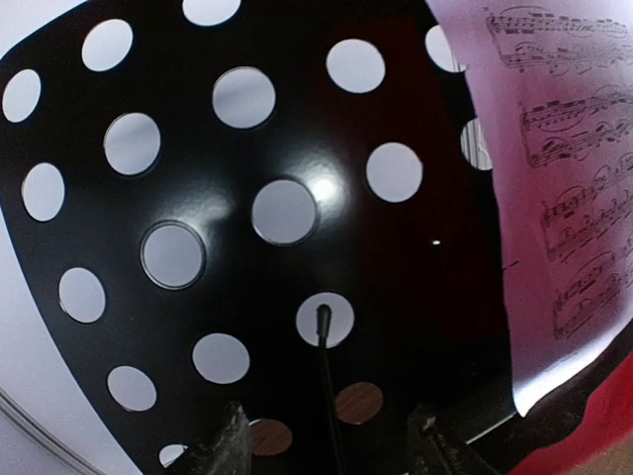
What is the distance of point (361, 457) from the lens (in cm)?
13.8

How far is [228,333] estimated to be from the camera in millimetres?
118

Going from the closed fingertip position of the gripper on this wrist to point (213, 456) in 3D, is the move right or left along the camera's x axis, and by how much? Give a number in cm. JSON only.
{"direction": "left", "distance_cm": 2.6}

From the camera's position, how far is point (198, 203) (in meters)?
0.108

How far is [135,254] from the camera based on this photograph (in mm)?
106

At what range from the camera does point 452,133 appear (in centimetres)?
12.0

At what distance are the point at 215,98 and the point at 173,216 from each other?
0.043m

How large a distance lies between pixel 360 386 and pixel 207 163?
106 millimetres

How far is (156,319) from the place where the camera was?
112mm

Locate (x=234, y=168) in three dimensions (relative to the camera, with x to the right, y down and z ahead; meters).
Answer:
(-0.031, -0.027, 0.109)

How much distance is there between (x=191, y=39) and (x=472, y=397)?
0.198 meters

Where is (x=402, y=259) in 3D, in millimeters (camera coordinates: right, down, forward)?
(30, 5, 125)

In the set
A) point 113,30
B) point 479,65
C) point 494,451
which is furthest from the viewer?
point 494,451

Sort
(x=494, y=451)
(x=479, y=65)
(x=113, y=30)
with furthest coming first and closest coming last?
1. (x=494, y=451)
2. (x=479, y=65)
3. (x=113, y=30)

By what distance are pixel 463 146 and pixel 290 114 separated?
0.069 meters

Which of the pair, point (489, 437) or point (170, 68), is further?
point (489, 437)

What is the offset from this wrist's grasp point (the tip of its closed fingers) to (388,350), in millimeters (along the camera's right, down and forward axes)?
(25, -11, 38)

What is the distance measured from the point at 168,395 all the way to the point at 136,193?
8.1 cm

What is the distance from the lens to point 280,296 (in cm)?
11.9

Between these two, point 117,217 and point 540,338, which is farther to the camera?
point 540,338

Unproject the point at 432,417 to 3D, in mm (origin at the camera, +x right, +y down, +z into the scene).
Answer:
(29, 46, 79)

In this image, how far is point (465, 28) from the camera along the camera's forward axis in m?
0.112

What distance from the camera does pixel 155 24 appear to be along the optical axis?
93mm

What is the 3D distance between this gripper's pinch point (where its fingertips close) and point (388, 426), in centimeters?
6.0

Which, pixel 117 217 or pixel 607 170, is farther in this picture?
pixel 607 170

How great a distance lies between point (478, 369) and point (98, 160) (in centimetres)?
18.4

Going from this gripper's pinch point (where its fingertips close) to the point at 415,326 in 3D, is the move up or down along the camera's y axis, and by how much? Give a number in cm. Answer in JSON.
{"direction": "up", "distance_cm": 2.1}
